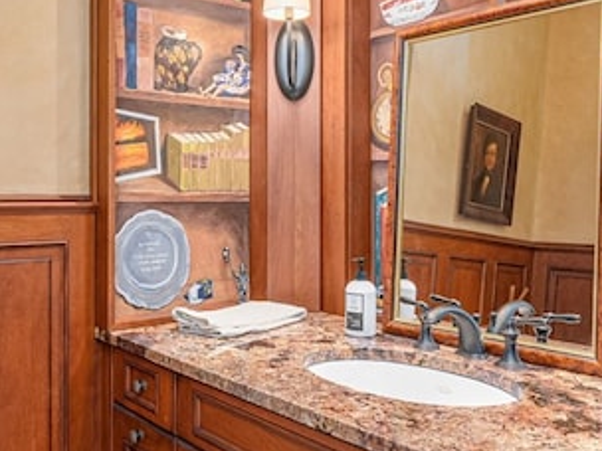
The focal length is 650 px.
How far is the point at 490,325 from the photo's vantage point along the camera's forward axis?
1.68m

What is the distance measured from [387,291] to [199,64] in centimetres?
91

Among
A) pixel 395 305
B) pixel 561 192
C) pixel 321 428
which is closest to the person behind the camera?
pixel 321 428

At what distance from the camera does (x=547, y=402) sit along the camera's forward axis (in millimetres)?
1313

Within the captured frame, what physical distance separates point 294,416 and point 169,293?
0.84 meters

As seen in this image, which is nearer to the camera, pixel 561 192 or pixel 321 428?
pixel 321 428

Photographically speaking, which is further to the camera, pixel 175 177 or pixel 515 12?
pixel 175 177

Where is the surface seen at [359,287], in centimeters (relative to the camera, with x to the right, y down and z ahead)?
(15, 17, 181)

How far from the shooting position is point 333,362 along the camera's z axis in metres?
1.64

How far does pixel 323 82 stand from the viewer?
2.06 m

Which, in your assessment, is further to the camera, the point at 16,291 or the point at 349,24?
the point at 349,24

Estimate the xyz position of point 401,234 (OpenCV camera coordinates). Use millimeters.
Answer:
(271, 22, 1881)

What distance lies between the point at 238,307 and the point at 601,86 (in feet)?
3.75

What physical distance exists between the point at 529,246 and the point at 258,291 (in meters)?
0.90

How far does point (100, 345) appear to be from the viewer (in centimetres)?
185

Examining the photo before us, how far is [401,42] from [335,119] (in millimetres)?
307

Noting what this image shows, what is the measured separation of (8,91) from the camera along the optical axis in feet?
5.43

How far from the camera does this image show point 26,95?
1.69 m

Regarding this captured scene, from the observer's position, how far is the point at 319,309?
212 centimetres

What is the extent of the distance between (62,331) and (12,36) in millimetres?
825

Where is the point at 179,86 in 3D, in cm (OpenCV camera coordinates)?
(-38, -44, 200)

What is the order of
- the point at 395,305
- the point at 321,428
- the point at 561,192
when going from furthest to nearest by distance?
the point at 395,305 → the point at 561,192 → the point at 321,428

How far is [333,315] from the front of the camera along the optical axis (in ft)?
6.85
